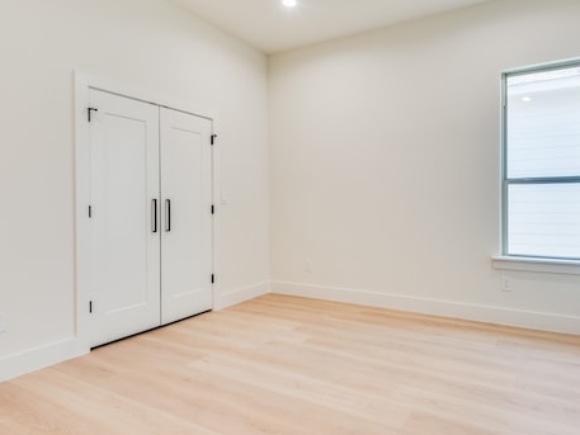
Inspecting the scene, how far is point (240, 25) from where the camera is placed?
413 centimetres

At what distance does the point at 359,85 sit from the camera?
4175 mm

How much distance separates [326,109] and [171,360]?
305cm

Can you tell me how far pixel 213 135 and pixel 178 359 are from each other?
7.50ft

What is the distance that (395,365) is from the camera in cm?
263

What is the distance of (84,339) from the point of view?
10.3 ft

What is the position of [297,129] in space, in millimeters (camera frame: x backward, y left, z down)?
(-4682, -110, -1081)

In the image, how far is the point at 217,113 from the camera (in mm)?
4220

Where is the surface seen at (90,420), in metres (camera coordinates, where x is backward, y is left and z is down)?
(-2.17, 1.04, 1.07)

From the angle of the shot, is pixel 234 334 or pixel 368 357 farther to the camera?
pixel 234 334

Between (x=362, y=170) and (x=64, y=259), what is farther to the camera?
(x=362, y=170)

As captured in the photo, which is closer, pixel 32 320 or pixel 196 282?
pixel 32 320

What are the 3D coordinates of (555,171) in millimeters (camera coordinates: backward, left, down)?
(-3154, -2378, -408)

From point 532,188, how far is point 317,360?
8.07 ft

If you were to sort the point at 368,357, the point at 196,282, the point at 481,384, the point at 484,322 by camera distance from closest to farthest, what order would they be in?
the point at 481,384, the point at 368,357, the point at 484,322, the point at 196,282

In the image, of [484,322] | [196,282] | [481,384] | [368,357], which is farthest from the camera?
[196,282]

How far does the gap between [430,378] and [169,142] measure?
3.01m

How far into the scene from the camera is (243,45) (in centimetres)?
453

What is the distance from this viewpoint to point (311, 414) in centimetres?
210

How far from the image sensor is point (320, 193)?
4.52 metres

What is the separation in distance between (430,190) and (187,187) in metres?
2.45

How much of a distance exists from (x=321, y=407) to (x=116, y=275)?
2090 millimetres

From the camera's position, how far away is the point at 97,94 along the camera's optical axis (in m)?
3.18
